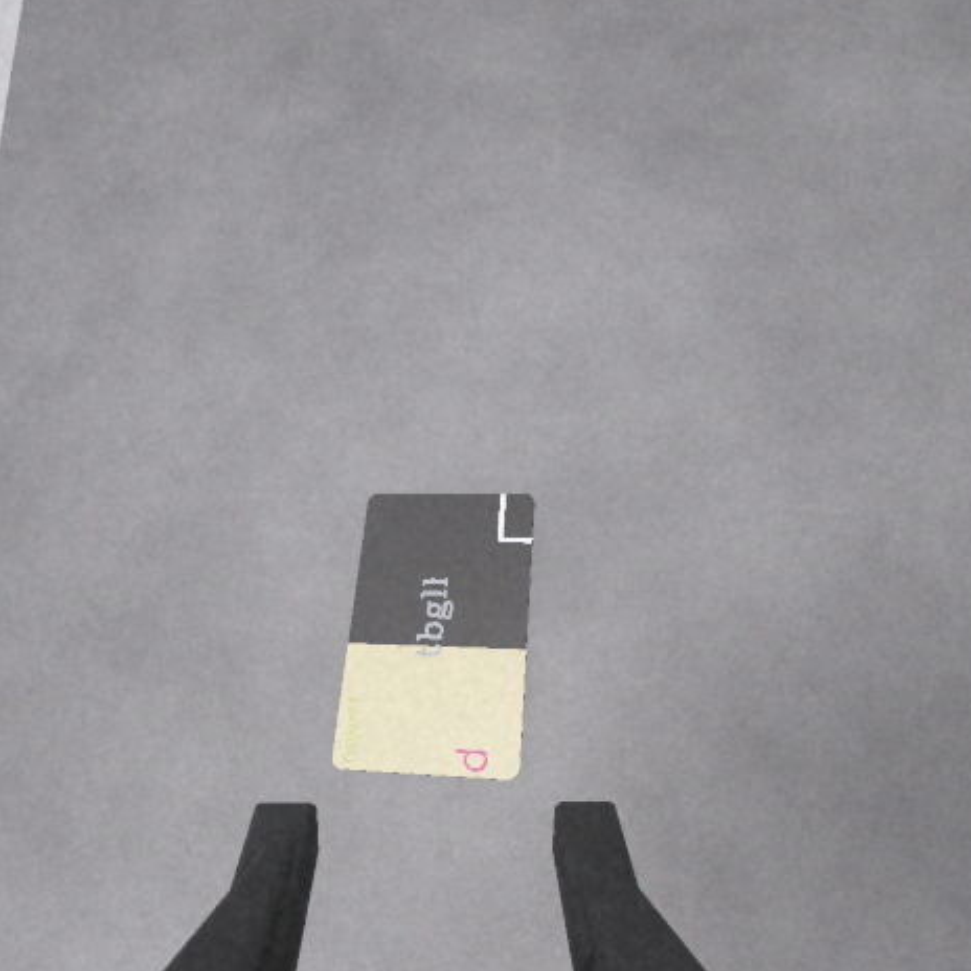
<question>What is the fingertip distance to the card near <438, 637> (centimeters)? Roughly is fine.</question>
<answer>about 11 cm</answer>
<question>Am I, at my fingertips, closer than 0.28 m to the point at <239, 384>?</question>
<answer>yes</answer>
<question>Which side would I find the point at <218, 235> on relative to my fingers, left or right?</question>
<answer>left</answer>
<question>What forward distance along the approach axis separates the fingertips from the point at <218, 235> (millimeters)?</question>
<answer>about 238 mm</answer>
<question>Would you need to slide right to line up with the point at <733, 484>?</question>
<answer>yes</answer>
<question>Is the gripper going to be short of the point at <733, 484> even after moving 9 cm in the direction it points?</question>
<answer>yes</answer>
